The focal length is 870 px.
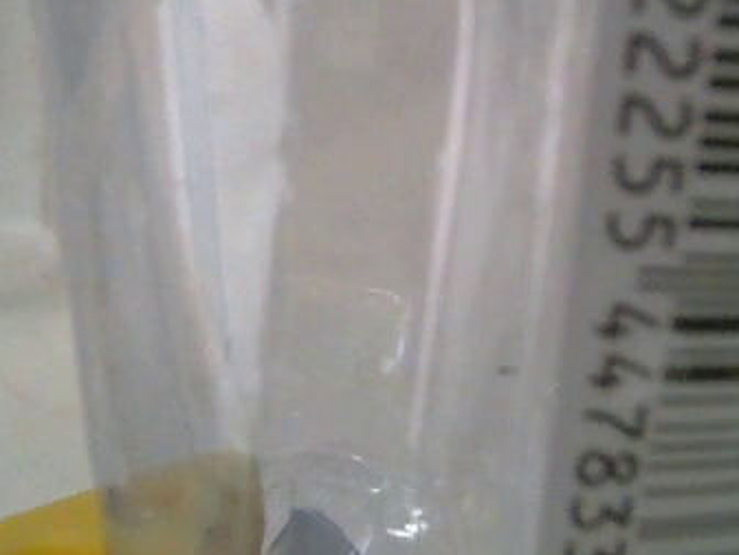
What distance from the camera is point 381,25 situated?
0.227 m

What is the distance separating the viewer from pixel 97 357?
280 millimetres

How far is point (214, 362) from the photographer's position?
0.253m

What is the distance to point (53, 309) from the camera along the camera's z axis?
291 mm

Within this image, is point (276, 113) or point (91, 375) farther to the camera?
point (91, 375)

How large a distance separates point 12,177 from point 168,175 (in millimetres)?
49

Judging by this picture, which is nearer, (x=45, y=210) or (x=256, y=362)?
(x=256, y=362)

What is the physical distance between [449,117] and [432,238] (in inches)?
1.25

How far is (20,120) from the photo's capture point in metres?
0.265

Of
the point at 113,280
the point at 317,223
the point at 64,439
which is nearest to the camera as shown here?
the point at 317,223

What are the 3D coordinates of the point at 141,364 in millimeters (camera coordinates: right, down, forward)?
(-67, 25, 266)

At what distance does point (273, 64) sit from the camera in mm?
240

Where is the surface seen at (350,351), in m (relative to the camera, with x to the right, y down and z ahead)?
(-0.005, 0.019, 0.237)

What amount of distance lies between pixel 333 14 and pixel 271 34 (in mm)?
19

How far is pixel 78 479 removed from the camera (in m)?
0.292

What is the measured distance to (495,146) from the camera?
21.7 centimetres

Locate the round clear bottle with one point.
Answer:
[462, 212]
